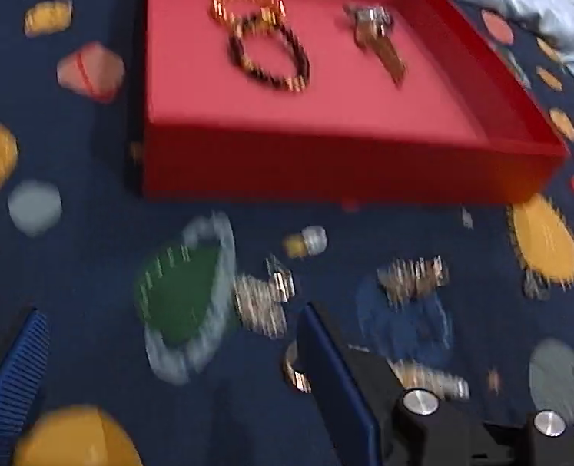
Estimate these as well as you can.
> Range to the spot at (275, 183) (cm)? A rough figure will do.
Estimated at 22 cm.
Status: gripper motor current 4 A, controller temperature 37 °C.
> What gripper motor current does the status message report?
The reported gripper motor current is 4 A.
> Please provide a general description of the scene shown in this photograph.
A red, open-topped tray rests on dark blue fabric printed with colourful shapes, and it holds a few small items, including a beaded bracelet. Several small, shiny objects lie scattered on the fabric in front of it. Parts of a dark gripper are visible along the lower edge of the view.
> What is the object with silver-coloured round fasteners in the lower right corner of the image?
It is part of the gripper.
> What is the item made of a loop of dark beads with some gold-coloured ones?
A beaded bracelet.
